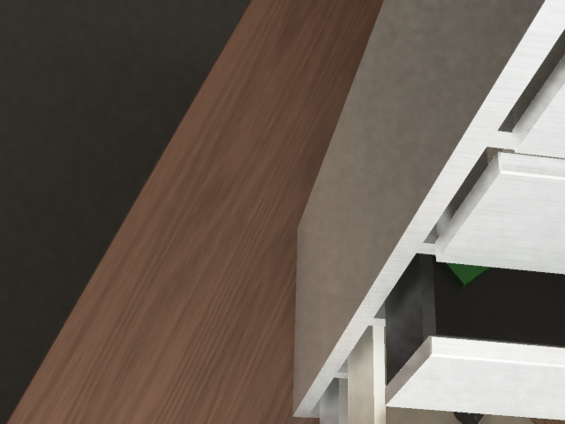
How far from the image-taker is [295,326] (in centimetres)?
88.0

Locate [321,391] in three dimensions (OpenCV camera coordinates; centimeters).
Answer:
(3.3, 15.1, 77.2)

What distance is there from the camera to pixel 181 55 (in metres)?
1.976

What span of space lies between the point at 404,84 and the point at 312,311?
29.4 cm

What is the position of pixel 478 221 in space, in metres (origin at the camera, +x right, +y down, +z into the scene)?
(0.101, 0.005, 0.473)

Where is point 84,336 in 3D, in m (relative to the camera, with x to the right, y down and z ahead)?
(-0.182, 0.114, 0.845)

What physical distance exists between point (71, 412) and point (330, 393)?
228 mm

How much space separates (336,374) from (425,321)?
0.210 meters

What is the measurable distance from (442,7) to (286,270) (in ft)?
1.524

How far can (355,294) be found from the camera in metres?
0.624

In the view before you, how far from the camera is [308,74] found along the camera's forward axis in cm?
102.4

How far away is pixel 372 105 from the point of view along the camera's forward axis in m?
0.629

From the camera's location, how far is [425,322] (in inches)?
21.19

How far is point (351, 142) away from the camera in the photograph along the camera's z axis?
69.2 centimetres

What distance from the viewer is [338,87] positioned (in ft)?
3.356

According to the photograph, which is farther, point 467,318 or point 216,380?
point 216,380

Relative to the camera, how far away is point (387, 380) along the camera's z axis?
603 millimetres

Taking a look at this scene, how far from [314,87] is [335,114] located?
3.9cm

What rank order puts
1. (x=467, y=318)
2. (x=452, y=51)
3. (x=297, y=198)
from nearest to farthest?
(x=452, y=51) < (x=467, y=318) < (x=297, y=198)

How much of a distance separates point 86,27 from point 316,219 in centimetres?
129.9

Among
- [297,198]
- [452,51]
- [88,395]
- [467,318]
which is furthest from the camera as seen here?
[297,198]

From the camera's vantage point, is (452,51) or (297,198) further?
(297,198)
